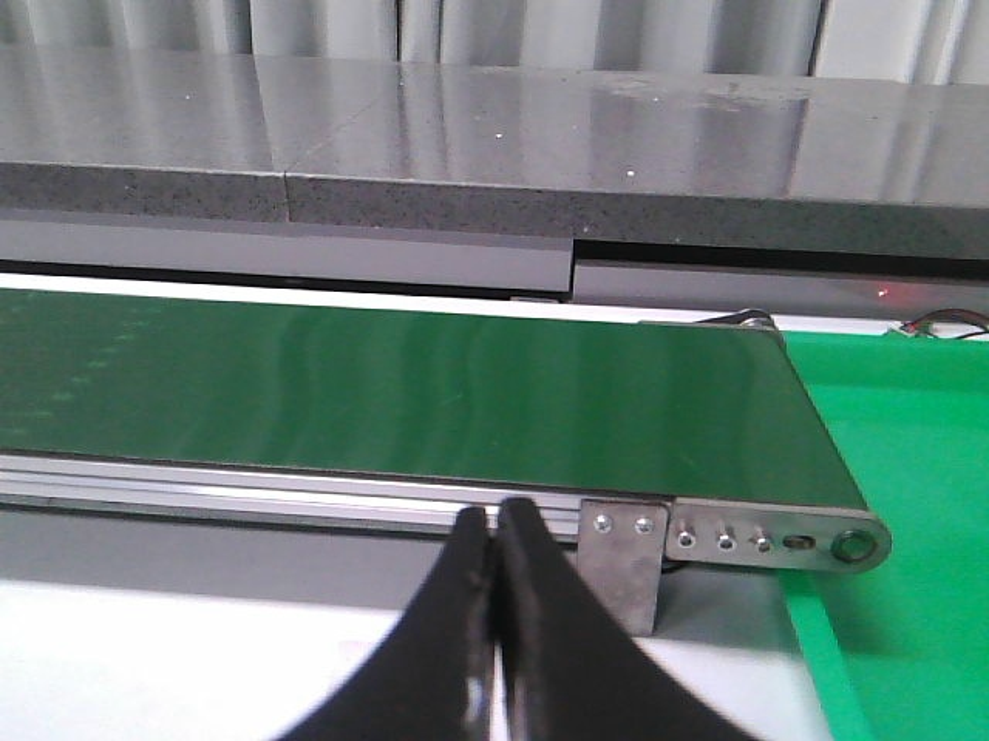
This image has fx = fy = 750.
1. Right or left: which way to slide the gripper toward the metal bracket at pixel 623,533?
Right!
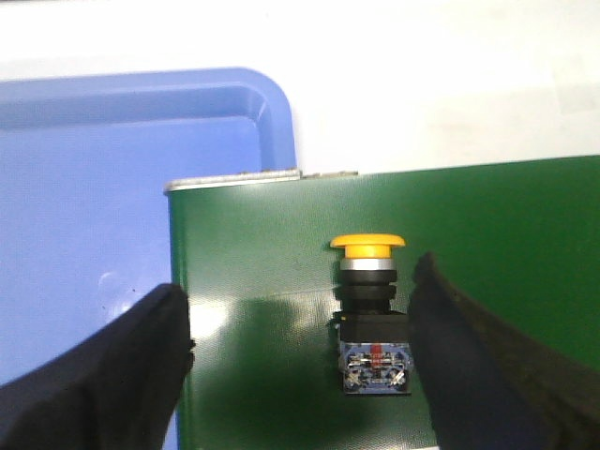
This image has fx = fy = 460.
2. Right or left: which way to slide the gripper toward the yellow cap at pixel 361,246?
Right!
